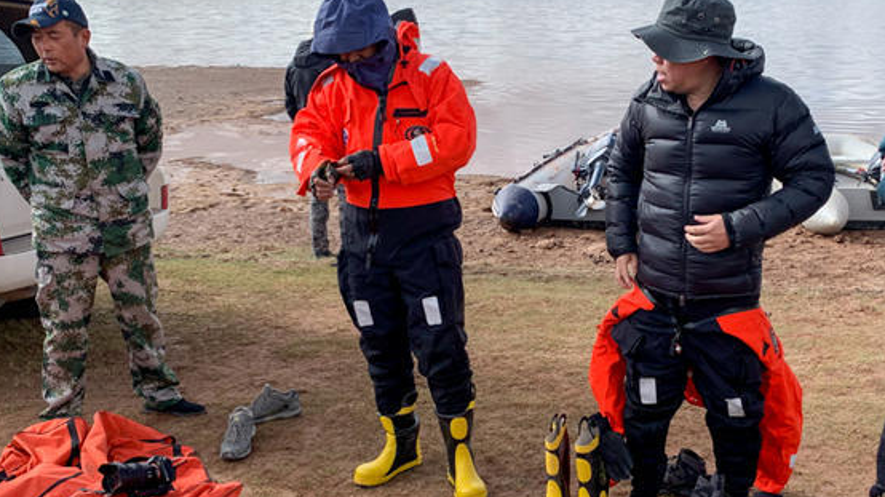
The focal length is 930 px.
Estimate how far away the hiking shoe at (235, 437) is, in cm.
463.3
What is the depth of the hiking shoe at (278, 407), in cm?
501.2
